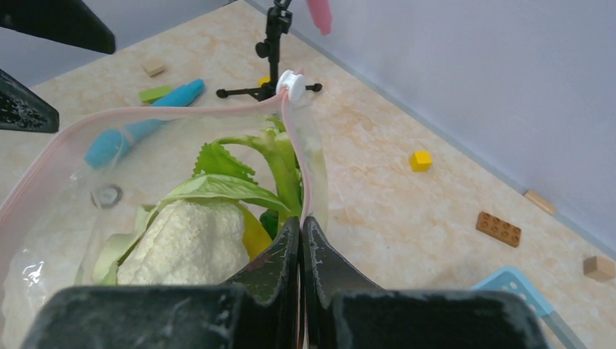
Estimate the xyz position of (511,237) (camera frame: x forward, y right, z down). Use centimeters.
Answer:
(49.3, 31.2, 9.6)

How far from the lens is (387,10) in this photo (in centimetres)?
57.5

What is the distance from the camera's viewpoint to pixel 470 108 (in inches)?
22.38

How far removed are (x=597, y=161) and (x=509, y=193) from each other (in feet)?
0.408

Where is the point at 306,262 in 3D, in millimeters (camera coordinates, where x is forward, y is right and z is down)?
(96, -1, 26)

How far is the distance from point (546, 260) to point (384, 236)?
252 millimetres

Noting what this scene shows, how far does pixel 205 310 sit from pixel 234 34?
30.34 inches

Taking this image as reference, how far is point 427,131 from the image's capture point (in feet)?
2.000

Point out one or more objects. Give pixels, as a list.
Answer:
- blue stick (141, 124)
- white slider (291, 81)

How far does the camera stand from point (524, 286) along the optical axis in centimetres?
37.5

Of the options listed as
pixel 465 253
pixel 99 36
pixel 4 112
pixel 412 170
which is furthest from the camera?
pixel 412 170

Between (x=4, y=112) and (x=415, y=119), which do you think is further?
(x=415, y=119)

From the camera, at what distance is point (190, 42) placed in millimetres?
691

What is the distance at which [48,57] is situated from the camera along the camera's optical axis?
2.087ft

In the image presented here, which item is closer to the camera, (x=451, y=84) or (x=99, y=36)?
(x=99, y=36)

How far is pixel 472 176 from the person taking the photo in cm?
56.2

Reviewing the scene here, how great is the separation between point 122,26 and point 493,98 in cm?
74.7

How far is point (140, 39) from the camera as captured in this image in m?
0.747
